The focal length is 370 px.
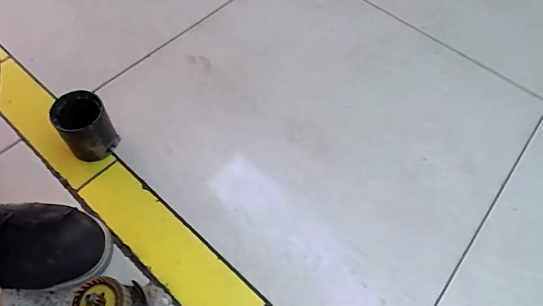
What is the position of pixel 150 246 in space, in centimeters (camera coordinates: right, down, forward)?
(-16.5, 12.6, 51.4)

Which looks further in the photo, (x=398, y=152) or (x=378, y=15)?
(x=378, y=15)

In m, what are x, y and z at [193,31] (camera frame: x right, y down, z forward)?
(-0.151, -0.238, 0.716)

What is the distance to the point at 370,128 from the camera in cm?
63.7

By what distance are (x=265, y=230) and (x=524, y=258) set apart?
0.366 m

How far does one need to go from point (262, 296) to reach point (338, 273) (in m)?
0.107

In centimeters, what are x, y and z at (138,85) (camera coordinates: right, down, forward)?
(-23.3, -11.9, 64.1)

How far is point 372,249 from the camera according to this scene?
0.536 meters

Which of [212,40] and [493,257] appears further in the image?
[212,40]

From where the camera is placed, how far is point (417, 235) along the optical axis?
554 millimetres

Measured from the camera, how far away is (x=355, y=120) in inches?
25.42

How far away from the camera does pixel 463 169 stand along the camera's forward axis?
0.615 meters

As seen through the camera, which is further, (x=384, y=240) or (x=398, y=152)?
(x=398, y=152)

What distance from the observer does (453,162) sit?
62.0 centimetres

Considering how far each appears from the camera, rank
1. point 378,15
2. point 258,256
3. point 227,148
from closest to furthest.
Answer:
point 258,256
point 227,148
point 378,15

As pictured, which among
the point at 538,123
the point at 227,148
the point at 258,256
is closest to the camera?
the point at 258,256

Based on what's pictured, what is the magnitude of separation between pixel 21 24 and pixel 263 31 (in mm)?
455

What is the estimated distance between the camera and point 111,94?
0.623m

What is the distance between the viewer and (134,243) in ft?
1.682

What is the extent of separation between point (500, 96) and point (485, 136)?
0.345ft

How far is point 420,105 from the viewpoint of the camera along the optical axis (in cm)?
65.5

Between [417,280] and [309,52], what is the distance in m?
0.417

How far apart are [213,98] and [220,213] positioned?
208 millimetres
